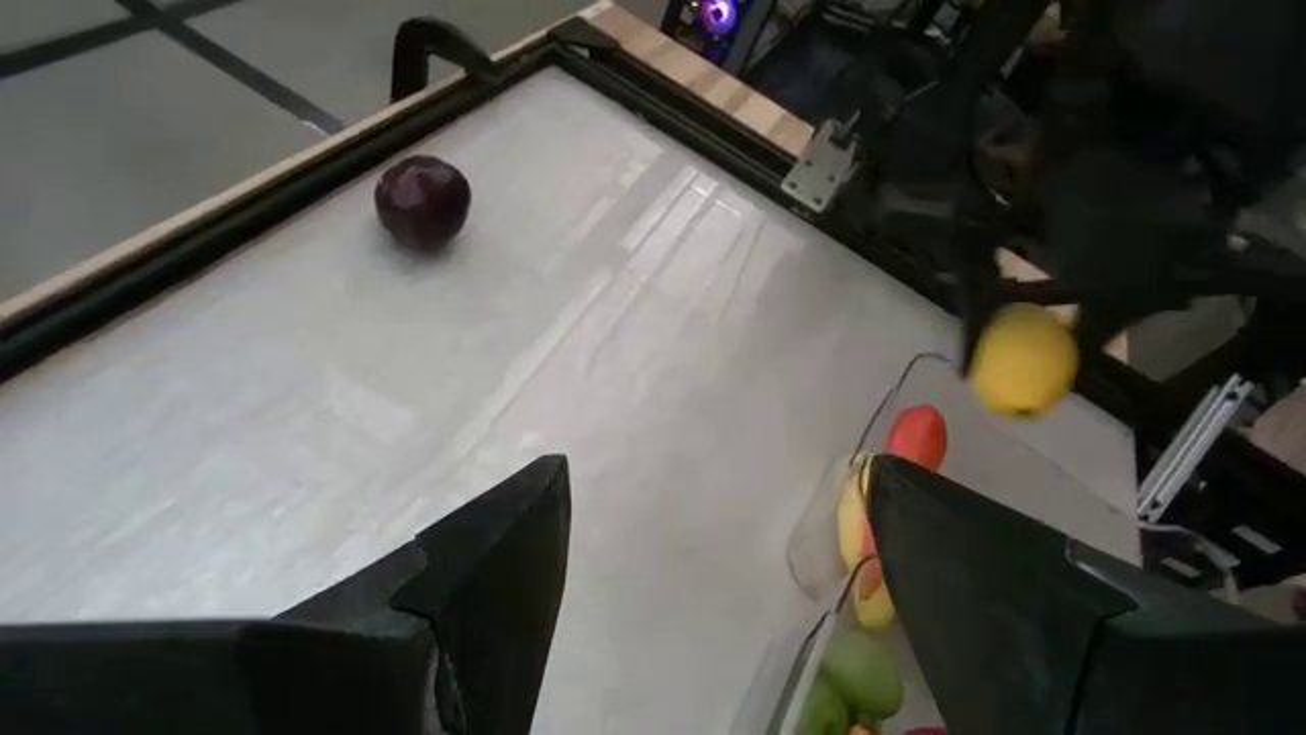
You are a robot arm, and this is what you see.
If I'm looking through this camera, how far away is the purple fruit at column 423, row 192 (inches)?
Estimated at 18.3 inches.
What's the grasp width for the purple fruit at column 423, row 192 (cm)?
It measures about 6.4 centimetres.
